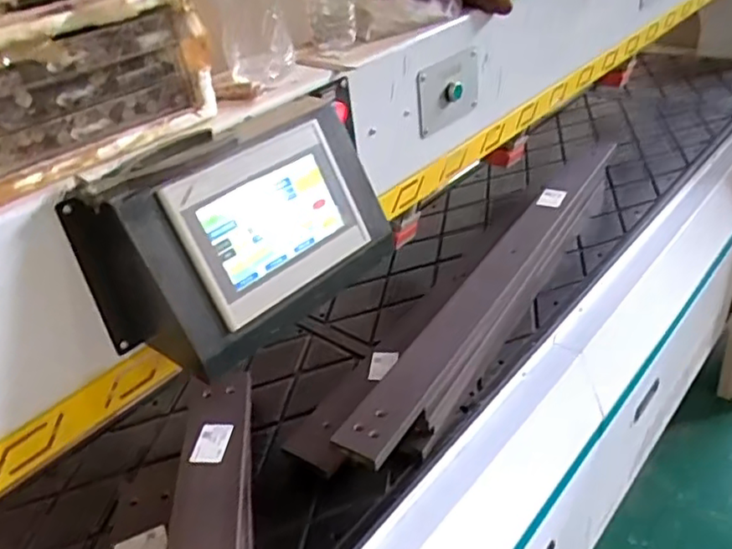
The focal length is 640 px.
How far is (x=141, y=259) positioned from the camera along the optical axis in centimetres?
57.1

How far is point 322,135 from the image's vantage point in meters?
0.693

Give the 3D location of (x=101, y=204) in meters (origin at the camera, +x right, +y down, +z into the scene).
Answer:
(-0.230, -0.061, 0.554)

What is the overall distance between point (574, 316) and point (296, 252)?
674 mm

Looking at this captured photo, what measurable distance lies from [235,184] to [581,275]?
0.736m

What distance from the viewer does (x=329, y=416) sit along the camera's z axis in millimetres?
892

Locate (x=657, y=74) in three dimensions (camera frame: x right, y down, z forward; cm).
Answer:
(97.9, -67.3, 213.5)

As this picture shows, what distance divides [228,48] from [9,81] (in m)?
0.286

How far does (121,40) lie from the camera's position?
594 mm

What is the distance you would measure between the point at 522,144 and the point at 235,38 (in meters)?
0.881

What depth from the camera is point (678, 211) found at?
1.370 m

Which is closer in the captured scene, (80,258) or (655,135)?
(80,258)

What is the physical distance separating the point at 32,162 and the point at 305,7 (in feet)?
1.473

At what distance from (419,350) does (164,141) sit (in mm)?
410

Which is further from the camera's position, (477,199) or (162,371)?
(477,199)

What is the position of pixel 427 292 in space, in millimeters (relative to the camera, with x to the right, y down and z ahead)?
(113, 33, 1169)

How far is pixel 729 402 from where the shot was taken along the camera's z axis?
5.962ft

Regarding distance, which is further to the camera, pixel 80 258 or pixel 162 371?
pixel 162 371

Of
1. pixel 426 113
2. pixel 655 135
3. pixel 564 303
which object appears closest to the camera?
pixel 426 113

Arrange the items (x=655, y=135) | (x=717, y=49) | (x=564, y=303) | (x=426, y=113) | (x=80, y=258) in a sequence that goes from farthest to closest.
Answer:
(x=717, y=49), (x=655, y=135), (x=564, y=303), (x=426, y=113), (x=80, y=258)

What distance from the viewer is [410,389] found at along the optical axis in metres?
0.798

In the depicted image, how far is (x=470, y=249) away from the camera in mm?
1231

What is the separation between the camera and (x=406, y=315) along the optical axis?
1092 mm
